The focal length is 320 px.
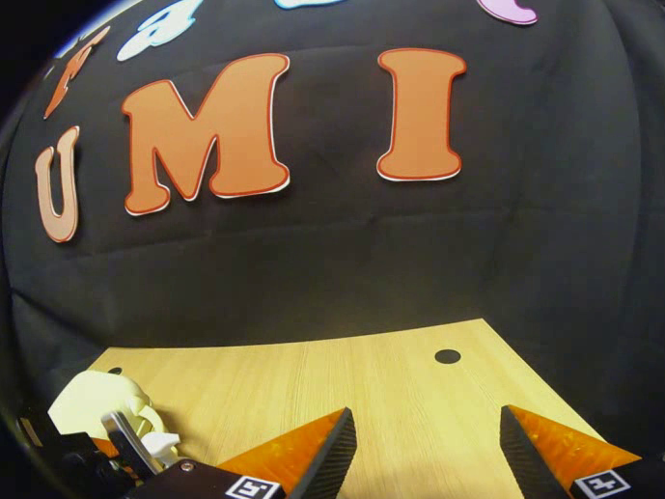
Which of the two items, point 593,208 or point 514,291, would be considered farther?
point 514,291

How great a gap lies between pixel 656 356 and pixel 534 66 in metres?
0.800

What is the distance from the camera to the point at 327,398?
491 mm

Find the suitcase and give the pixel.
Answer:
[89,399]

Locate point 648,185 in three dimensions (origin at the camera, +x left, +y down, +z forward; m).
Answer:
(-0.588, -0.170, 0.356)

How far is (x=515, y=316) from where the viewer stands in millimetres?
670

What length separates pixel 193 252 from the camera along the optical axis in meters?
0.598

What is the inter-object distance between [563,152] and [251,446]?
88.8 cm

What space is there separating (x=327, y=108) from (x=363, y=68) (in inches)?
4.34

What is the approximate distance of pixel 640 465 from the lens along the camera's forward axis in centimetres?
3.4

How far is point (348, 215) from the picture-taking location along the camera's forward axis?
1.897 feet

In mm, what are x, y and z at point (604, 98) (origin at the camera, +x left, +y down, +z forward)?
(-521, -392, 387)

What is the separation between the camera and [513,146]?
527mm

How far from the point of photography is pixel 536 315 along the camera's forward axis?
0.659 meters

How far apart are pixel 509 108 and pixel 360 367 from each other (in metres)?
0.670

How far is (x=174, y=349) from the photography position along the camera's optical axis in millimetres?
724

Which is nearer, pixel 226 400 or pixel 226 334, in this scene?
pixel 226 400
